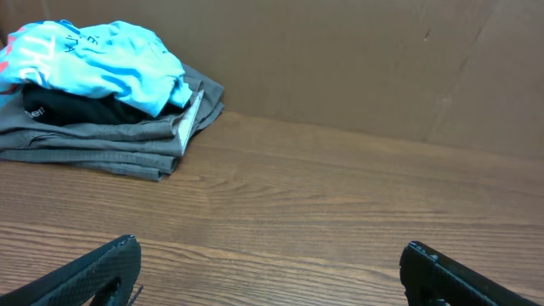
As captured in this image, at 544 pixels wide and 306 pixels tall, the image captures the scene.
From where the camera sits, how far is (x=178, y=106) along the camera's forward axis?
0.423m

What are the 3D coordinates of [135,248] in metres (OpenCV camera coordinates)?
(-0.047, 0.032, 0.093)

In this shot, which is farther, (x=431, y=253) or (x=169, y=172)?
(x=169, y=172)

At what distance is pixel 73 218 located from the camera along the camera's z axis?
0.980 feet

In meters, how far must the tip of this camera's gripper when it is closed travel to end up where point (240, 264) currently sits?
0.208

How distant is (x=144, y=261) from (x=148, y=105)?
0.204 m

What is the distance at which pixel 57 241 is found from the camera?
272 millimetres

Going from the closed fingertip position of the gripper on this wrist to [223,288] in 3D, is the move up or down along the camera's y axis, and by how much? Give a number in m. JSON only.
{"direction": "down", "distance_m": 0.093}

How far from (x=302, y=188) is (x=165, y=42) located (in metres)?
0.387

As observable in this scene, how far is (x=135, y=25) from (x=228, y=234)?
44.6 cm

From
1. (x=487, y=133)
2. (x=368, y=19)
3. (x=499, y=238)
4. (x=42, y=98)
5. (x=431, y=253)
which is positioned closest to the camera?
(x=431, y=253)

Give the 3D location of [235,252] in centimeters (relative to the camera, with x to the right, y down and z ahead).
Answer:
(-4.1, 10.6, 29.7)

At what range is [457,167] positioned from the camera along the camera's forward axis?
0.559 m

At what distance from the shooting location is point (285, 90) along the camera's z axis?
0.582m

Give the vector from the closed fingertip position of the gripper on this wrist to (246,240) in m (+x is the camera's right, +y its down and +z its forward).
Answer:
(-0.030, 0.064, 0.218)

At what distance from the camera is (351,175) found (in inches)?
18.44

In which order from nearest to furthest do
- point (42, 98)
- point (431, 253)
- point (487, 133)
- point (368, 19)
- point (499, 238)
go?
point (431, 253) → point (42, 98) → point (499, 238) → point (368, 19) → point (487, 133)

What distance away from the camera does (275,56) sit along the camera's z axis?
546 mm

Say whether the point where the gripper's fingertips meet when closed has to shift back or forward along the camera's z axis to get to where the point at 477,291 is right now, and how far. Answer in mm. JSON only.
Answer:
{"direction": "back", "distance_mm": 33}

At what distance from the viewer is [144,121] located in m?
0.378

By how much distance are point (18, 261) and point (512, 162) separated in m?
0.866

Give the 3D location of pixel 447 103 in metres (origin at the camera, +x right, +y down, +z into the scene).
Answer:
(0.377, -0.110, 0.593)

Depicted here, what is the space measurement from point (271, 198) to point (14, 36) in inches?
16.01

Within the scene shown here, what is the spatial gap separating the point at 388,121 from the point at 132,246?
2.024 feet

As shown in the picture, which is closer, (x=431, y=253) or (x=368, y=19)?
(x=431, y=253)

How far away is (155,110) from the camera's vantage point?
0.378m

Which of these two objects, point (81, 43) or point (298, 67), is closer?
point (81, 43)
